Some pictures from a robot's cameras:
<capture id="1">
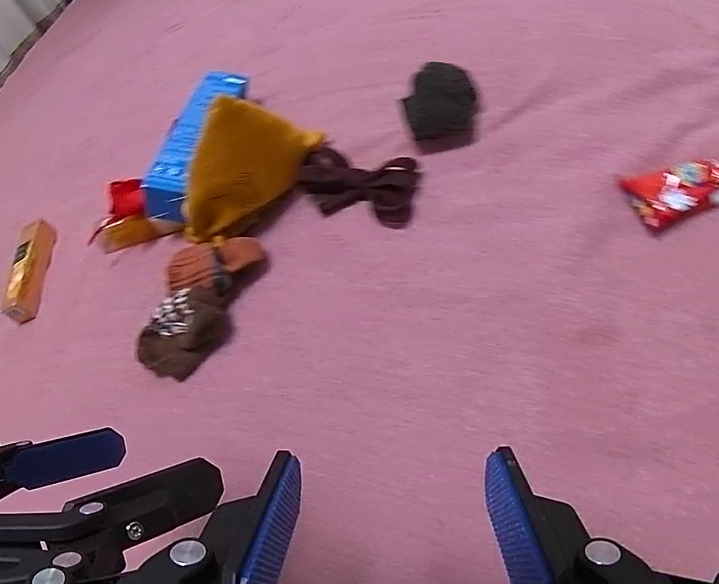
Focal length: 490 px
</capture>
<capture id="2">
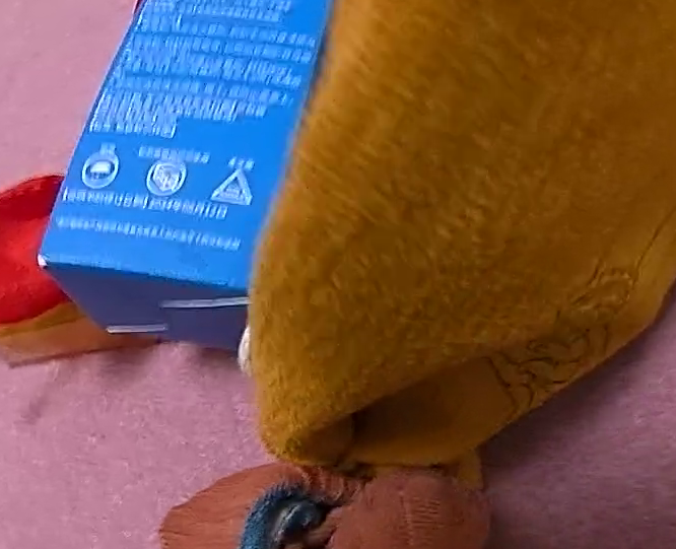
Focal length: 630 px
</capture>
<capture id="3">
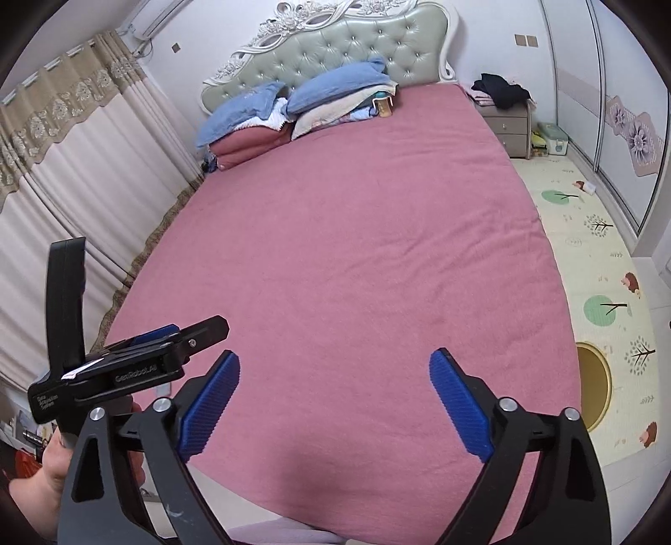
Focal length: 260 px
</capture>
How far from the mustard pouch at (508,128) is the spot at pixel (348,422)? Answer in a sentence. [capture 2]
It comes to 6.4 centimetres.
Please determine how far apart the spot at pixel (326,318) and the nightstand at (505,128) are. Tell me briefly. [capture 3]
Around 164.7 centimetres.
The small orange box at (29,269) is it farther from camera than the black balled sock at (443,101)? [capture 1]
Yes
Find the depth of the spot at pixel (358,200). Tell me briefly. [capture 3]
Roughly 79.4 centimetres from the viewpoint.
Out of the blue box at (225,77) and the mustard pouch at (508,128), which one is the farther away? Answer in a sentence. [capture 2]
The blue box is deeper.
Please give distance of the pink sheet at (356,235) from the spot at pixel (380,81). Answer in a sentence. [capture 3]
They're about 102.9 centimetres apart.
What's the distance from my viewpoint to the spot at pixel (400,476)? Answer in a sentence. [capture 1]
It's 26.9 centimetres away.
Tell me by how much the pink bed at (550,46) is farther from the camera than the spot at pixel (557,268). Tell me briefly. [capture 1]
Roughly 10.1 centimetres farther from the camera.
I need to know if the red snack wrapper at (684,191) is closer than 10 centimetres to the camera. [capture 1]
No
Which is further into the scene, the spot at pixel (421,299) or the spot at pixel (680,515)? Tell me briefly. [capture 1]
Probably the spot at pixel (421,299).
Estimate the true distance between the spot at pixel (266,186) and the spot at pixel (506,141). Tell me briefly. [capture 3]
About 154.9 centimetres.
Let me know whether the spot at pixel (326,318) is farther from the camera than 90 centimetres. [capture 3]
No
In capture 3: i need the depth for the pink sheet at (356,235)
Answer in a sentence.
That's 70.3 centimetres.
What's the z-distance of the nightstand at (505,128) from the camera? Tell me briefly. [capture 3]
115.9 centimetres or so.
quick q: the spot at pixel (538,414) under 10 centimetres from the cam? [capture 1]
No
